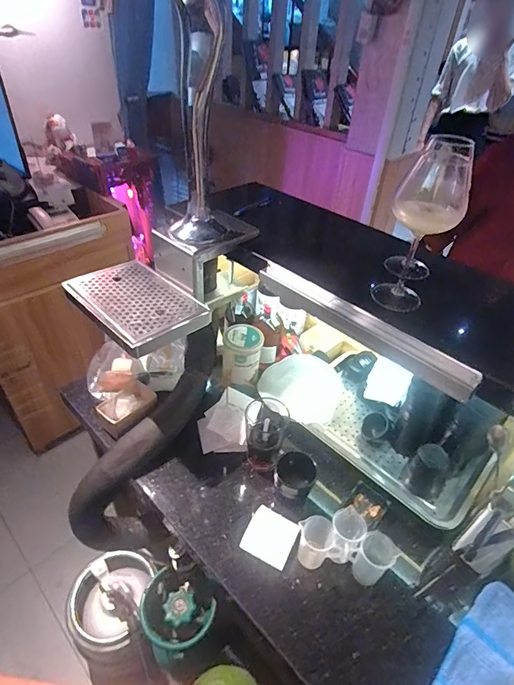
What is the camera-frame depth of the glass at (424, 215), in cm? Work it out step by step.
Edge pixels: (448, 135), (402, 312)
Actual span parallel to the image plane ≈ 27.8 cm
Span in pixels = sqrt((448 - 402)^2 + (312 - 135)^2) = 183 px
Focal length ≈ 390 px
Depth = focal length * actual span / span in pixels = 390 * 27.8 / 183 = 59.2 cm
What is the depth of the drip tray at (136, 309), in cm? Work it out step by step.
Edge pixels: (61, 284), (211, 322)
Actual span parallel to the image plane ≈ 29.2 cm
Span in pixels = sqrt((211 - 61)^2 + (322 - 284)^2) = 155 px
Depth = focal length * actual span / span in pixels = 390 * 29.2 / 155 = 73.5 cm
